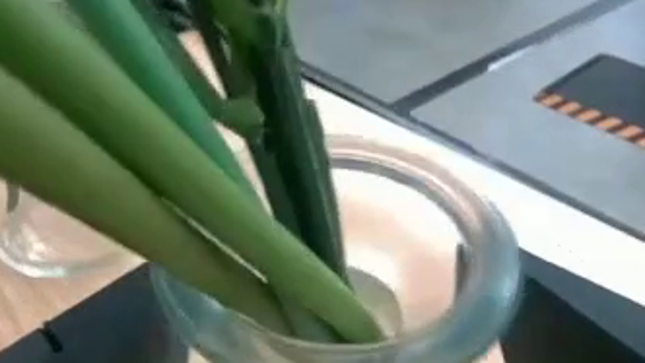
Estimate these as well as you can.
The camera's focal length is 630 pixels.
Input: distance gripper fingertips→the vase at column 49, row 245?
Output: It's 153 millimeters.
